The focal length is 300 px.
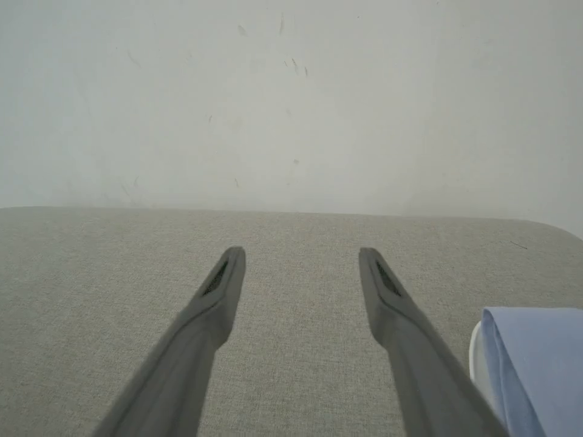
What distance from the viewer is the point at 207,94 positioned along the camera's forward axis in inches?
20.87

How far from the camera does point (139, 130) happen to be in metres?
0.60

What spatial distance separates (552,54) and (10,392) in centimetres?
71.4

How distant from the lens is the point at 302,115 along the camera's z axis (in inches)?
20.36

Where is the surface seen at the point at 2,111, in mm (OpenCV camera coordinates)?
(-629, -232, 643)

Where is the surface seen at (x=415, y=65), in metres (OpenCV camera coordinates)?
(0.186, -0.229, 0.437)

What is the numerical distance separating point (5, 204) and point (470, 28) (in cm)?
112.7

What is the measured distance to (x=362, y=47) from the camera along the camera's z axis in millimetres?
437

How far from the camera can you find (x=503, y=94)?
1.422 ft

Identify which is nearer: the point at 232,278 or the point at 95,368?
the point at 232,278

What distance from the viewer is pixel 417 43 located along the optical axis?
1.378 feet

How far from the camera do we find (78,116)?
614 mm

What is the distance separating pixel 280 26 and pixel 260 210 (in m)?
0.34

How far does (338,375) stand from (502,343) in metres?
0.12

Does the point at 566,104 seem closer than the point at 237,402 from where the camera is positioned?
No

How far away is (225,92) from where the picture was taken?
52.2cm

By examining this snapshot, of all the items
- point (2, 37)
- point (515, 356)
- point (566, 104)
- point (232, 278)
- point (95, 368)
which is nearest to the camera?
point (232, 278)

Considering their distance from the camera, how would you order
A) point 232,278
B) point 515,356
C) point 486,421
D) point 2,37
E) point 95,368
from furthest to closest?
point 2,37
point 95,368
point 515,356
point 232,278
point 486,421

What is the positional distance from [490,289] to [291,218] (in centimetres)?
26.8

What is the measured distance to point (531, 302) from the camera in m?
0.28

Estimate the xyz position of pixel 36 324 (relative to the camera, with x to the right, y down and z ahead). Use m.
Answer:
(-0.245, 0.102, 0.287)

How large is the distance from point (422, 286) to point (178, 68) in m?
0.51

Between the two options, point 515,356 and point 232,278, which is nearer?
point 232,278
